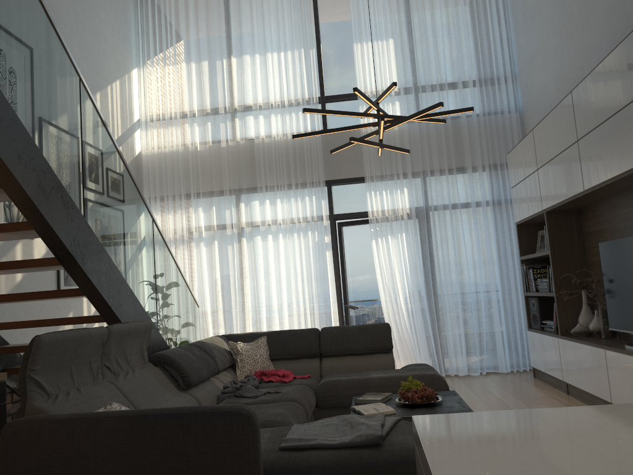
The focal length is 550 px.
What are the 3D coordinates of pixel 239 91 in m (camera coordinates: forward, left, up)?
(6.95, 0.98, 1.85)

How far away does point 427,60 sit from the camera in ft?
22.1

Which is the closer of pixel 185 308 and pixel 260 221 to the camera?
pixel 185 308

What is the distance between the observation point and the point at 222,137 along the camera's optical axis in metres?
6.87

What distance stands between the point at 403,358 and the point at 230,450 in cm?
423

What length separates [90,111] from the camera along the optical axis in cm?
341

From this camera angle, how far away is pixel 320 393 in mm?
4126

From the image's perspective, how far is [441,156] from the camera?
662 centimetres

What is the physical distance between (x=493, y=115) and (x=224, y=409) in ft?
18.2

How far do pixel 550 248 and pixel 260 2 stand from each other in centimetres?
466

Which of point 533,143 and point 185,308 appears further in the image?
point 533,143

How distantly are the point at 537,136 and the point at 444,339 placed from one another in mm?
2611

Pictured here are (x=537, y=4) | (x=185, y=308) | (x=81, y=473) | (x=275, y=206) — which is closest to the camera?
(x=81, y=473)

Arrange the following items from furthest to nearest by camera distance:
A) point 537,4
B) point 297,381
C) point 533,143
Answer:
point 537,4 → point 533,143 → point 297,381

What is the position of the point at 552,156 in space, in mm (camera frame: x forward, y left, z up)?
(4760, -2048, 706)

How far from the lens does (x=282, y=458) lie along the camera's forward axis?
88.9 inches

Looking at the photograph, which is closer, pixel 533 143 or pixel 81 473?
pixel 81 473

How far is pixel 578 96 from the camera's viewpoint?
13.5 feet

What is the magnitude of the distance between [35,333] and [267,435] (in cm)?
286

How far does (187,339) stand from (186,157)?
116 inches

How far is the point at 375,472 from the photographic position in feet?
7.10

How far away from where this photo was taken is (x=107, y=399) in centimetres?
277

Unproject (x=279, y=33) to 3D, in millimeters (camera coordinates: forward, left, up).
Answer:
(6989, 469, 2605)
